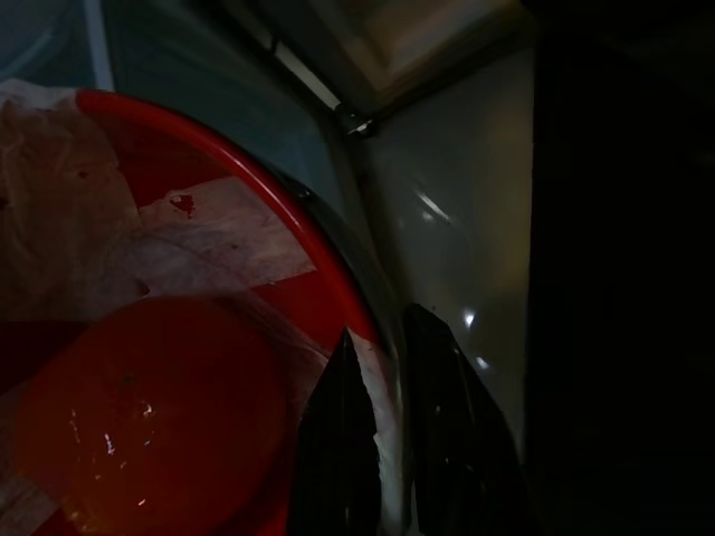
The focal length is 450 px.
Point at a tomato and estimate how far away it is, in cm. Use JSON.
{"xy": [150, 427], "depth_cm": 9.8}
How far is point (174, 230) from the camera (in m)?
0.12
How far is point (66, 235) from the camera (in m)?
0.12
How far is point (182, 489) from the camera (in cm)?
10.0
